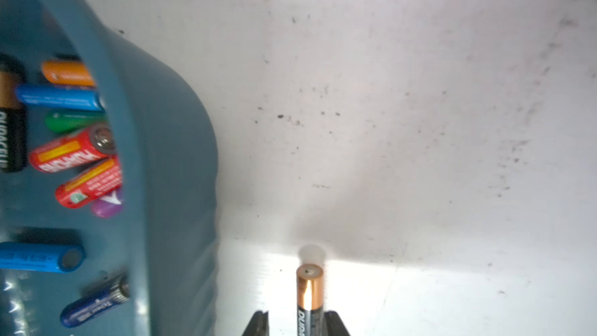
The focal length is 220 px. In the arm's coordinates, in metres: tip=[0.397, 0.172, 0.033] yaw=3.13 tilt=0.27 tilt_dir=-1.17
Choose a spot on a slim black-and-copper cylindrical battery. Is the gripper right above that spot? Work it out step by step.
Slim black-and-copper cylindrical battery: pixel (310, 315)
Going straight down, the gripper lands at: (294, 299)
Offset right in the picture ≈ 0.008 m
Offset up in the picture ≈ -0.007 m
Picture right, in the arm's axes = (cos(yaw), sin(yaw)) = (cos(3.13), sin(3.13)) = (-1.000, 0.012)
Picture up, in the arm's axes = (-sin(yaw), cos(yaw)) = (-0.012, -1.000)
Move = offset right · picture right + offset up · picture up = 0.008 · (-1.000, 0.012) + (-0.007) · (-0.012, -1.000) = (-0.008, 0.007) m
Target = tip + move = (0.397, 0.172) + (-0.008, 0.007) = (0.389, 0.179) m
Distance to move = √((-0.008)² + 0.007²) = 0.011 m
Lined up (within 0.02 m)? 0.011 < 0.02, so yes
